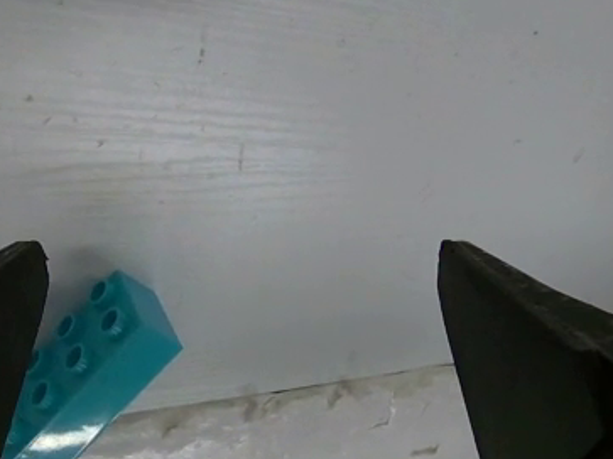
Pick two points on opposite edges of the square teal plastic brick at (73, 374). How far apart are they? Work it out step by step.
Physical size ~ 3.4 cm
Edges: (44, 346), (116, 415)
Size in pixels = sqrt((116 - 44)**2 + (415 - 346)**2) = 100 px
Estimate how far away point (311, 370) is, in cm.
28.8
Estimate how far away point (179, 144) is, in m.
0.214
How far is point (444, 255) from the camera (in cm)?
14.8
